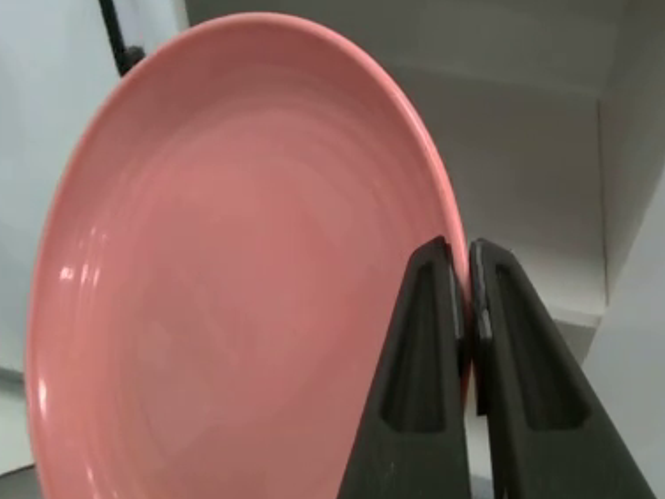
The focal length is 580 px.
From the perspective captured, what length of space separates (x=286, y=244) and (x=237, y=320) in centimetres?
3.0

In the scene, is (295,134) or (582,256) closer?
(295,134)

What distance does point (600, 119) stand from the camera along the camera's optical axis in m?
0.706

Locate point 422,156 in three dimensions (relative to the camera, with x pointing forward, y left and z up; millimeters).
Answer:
(131, -21, 21)

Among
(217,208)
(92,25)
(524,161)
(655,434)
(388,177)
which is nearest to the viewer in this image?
(388,177)

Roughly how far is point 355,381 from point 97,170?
11.3 centimetres

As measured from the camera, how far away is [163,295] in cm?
20.1

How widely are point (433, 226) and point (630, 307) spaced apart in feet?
1.129

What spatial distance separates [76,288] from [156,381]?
0.043 m

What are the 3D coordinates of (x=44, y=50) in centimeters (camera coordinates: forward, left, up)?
(48.5, 21.5, 15.1)

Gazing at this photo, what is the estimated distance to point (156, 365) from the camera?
0.201 meters

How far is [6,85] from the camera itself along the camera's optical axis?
1.723ft

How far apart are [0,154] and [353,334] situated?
0.531m

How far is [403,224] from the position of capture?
148mm

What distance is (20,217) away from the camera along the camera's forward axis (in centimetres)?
63.0

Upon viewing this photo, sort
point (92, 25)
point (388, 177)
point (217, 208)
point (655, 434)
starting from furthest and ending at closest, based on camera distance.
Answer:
1. point (92, 25)
2. point (655, 434)
3. point (217, 208)
4. point (388, 177)

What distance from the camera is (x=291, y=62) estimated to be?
0.544 ft

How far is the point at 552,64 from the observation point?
2.531ft

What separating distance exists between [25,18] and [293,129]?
1.292ft

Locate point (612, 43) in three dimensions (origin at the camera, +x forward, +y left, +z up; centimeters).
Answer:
(72.2, -37.1, 27.4)

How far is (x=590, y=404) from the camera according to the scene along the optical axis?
0.259 ft

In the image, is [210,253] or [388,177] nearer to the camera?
[388,177]

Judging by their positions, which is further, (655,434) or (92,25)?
(92,25)
